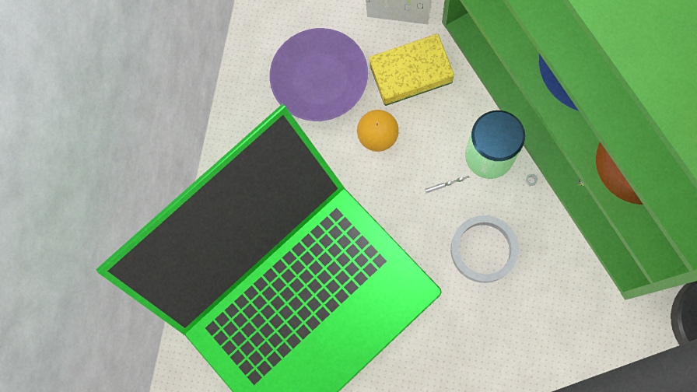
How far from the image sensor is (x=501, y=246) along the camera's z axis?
43.82 inches

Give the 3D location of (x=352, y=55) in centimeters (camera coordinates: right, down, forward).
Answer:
(0.5, -22.0, 117.8)

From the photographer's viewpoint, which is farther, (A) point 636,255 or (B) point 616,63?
(A) point 636,255

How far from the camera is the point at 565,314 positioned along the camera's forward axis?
108.6 centimetres

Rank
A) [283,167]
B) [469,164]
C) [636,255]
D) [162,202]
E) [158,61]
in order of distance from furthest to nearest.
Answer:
[162,202]
[158,61]
[469,164]
[283,167]
[636,255]

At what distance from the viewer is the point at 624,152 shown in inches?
33.47

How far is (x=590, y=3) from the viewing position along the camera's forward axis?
2.461 feet

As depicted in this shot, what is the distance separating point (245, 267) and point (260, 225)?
0.243 feet

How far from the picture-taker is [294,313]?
110.0 cm

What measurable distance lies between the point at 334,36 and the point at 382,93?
0.127 meters

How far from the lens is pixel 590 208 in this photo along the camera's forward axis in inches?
43.49

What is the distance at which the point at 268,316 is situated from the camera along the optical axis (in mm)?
1101

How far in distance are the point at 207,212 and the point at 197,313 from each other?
0.580 feet

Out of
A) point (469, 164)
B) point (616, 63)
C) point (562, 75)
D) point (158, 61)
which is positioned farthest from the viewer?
point (158, 61)

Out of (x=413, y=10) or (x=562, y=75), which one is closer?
(x=562, y=75)

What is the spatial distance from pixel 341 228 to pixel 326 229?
23 mm

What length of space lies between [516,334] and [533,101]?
0.335 m

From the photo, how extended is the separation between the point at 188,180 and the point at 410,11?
0.707m

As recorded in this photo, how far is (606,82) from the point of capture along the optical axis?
0.869 meters

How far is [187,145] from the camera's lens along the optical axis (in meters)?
1.602

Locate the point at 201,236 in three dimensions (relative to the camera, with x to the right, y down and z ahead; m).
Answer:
(-0.201, 0.055, 1.023)

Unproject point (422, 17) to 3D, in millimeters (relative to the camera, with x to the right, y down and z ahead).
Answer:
(116, -279, 1174)

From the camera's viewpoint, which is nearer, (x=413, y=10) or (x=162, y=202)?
(x=413, y=10)
